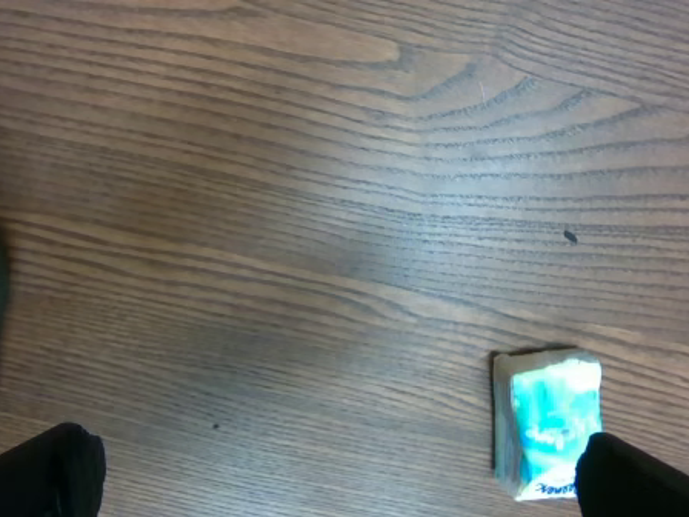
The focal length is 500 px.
- The teal plastic packet width? [centimeters]
- Probably around 5.1 cm.
- How far into the scene is the teal plastic packet, counting from the camera? [centimeters]
- About 24.9 cm.
- What is the true length of the teal plastic packet, not its size in pixels? [centimeters]
- It comes to about 7.5 cm.
